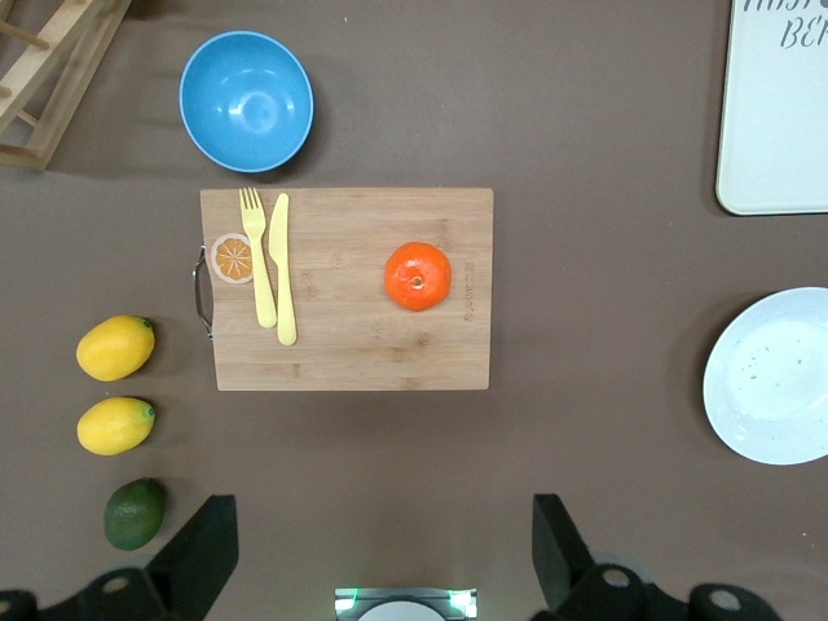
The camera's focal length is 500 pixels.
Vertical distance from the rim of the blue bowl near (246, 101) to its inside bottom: 0.04 m
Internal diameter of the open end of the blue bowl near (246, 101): 0.12 m
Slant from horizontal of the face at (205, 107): 50 degrees
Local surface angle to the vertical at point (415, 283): 85 degrees
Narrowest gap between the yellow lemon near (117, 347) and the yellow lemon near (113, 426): 0.03 m
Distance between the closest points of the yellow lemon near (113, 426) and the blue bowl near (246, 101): 0.29 m
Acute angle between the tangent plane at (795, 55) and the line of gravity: 89 degrees
